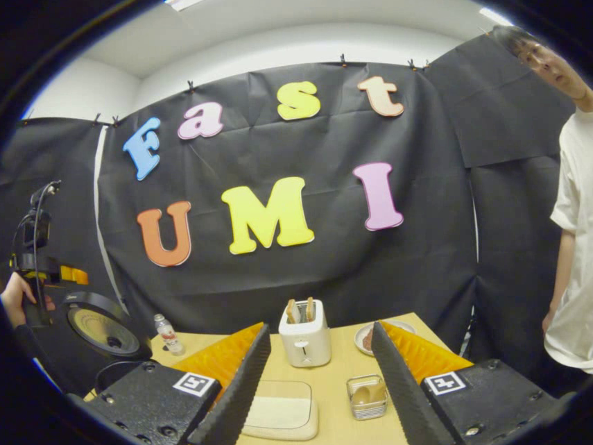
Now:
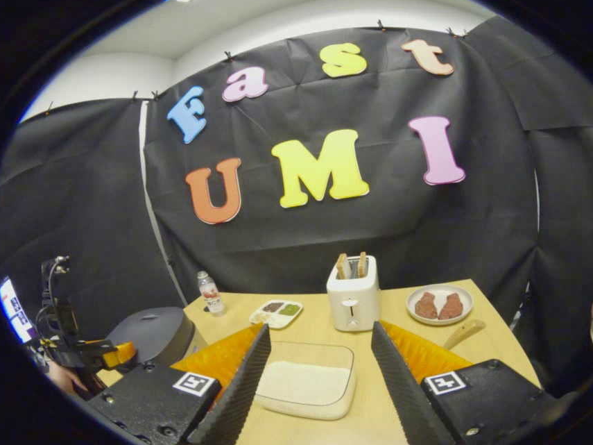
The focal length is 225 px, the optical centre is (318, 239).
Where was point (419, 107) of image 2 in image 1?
[364, 153]
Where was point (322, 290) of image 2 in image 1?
[275, 331]
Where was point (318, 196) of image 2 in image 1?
[266, 243]
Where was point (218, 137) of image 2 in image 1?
[170, 177]
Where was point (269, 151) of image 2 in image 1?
[219, 196]
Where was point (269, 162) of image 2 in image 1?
[219, 208]
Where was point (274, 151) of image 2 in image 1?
[224, 197]
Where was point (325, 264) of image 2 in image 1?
[274, 308]
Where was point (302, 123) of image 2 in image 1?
[252, 168]
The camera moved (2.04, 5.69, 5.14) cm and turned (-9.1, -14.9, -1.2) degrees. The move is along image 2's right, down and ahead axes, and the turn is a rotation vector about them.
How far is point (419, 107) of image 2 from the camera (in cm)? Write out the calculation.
Same point in image 1: (364, 153)
Lens distortion: too large to triangulate
Estimated depth: about 68.9 cm
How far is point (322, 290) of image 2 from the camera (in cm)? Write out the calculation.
Same point in image 1: (275, 331)
Lens distortion: too large to triangulate
Estimated depth: about 92.4 cm
